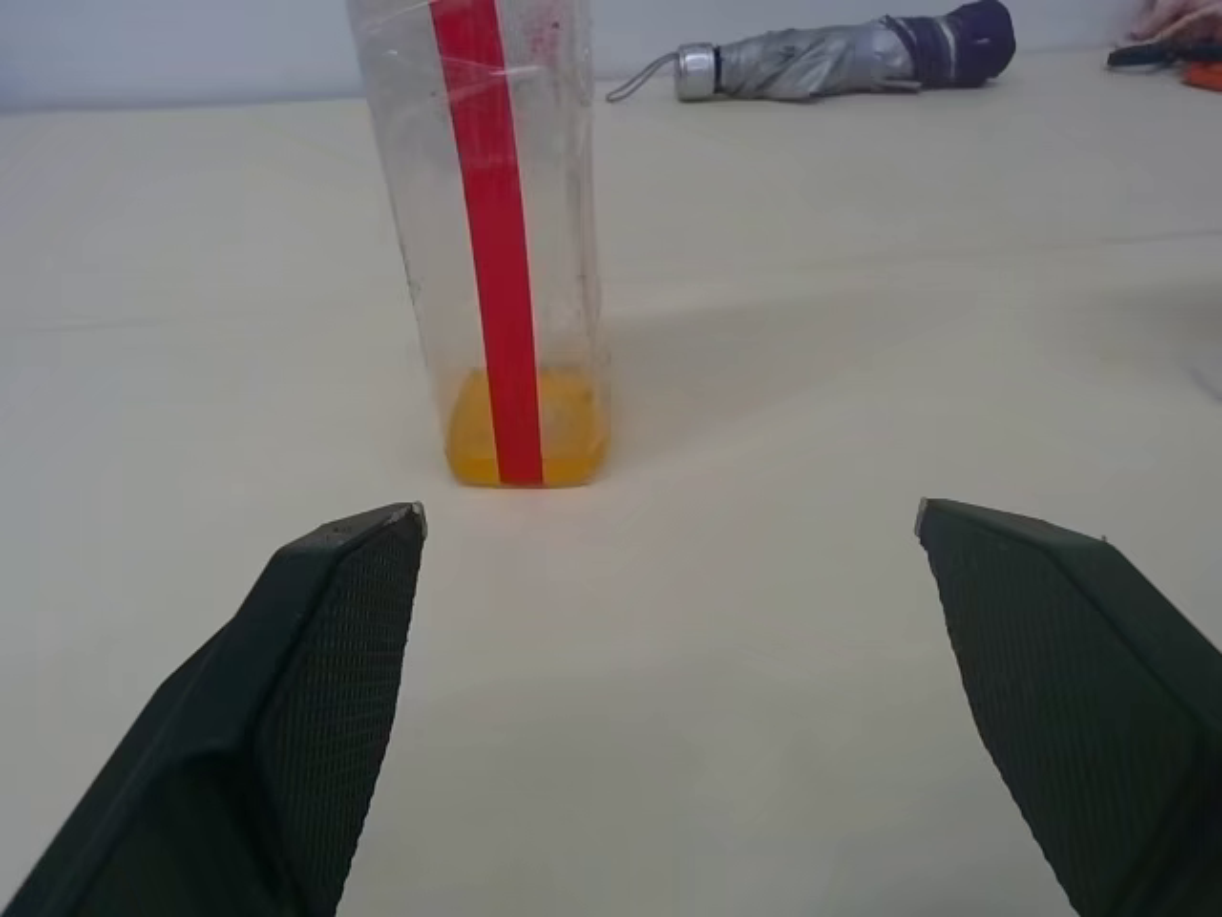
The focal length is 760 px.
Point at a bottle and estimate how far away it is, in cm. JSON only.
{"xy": [478, 85], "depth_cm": 15.2}
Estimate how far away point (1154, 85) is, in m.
0.546
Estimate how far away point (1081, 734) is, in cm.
6.9
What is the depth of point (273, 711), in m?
0.060
